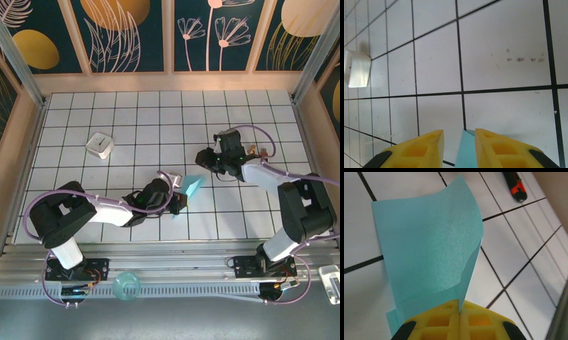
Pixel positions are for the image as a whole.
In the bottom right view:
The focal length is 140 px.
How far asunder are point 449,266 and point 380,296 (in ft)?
0.228

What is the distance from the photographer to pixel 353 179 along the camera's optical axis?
4.95 inches

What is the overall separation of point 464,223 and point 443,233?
37mm

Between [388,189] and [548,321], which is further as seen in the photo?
[548,321]

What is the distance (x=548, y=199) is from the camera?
46.8 centimetres

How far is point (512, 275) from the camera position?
210mm

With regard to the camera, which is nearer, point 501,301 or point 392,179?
point 392,179

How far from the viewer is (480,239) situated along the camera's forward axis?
19.0cm

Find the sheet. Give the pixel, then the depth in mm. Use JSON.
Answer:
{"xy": [431, 242], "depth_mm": 148}

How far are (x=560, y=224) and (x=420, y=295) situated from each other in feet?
1.650

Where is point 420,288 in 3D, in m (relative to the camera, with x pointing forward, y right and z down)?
(0.128, -0.032, 0.030)

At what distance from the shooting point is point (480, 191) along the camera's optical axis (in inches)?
9.37

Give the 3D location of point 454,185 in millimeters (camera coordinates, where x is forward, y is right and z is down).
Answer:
(198, -1, -102)

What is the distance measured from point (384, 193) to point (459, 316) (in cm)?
13.7

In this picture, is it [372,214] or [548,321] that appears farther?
[548,321]

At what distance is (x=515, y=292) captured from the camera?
0.665 ft

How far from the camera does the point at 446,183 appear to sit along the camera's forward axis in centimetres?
19.5

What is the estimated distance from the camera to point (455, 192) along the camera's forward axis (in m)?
0.189
